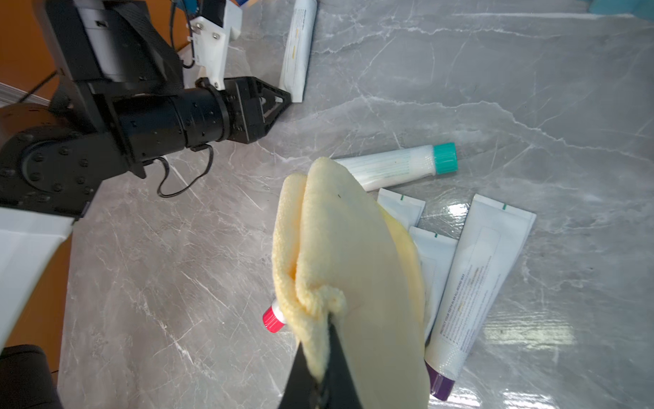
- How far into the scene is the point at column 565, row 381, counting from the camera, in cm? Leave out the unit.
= 20.4
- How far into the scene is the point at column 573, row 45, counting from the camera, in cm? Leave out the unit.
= 22.8
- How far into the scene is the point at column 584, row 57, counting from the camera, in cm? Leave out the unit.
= 22.4
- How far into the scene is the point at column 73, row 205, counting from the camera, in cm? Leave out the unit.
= 19.4
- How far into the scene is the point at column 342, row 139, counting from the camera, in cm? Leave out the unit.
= 31.7
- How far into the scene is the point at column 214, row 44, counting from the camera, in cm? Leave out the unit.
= 26.5
